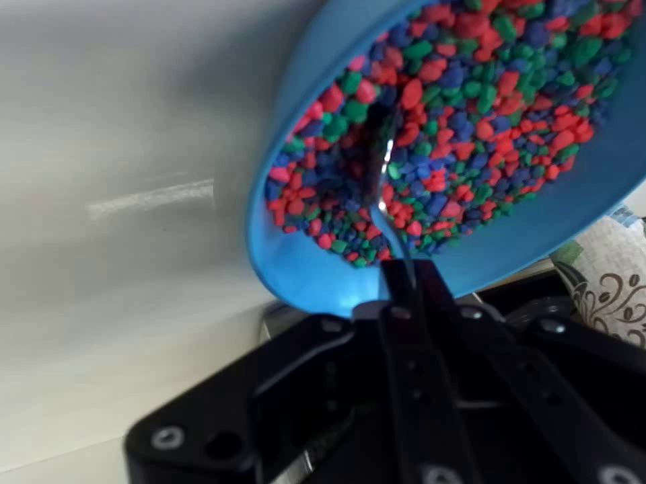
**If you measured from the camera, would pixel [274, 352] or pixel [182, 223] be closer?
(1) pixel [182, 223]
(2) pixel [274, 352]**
2

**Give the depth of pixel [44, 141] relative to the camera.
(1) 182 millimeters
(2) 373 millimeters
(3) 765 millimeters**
1

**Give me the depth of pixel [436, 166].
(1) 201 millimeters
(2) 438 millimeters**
1

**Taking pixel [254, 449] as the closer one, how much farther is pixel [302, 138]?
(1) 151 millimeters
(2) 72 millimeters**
2

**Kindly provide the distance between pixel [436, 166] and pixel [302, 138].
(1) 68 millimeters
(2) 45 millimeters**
1

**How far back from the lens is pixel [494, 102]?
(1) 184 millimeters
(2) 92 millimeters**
1

